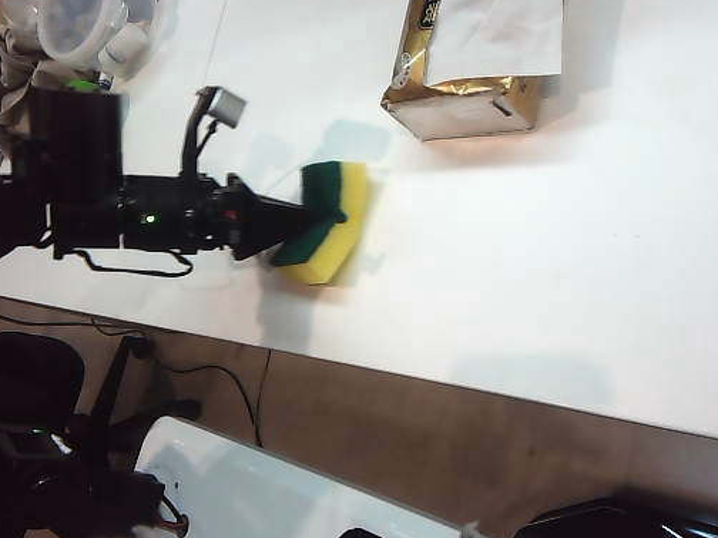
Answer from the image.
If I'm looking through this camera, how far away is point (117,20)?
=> 0.846 m
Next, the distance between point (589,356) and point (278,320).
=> 0.279 m
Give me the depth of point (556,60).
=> 0.392 m
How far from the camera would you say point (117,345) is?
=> 2.281 m
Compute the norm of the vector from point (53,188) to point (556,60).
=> 0.342 m
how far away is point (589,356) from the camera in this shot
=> 0.364 m
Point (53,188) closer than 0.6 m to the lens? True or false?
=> true
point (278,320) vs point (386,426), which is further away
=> point (386,426)
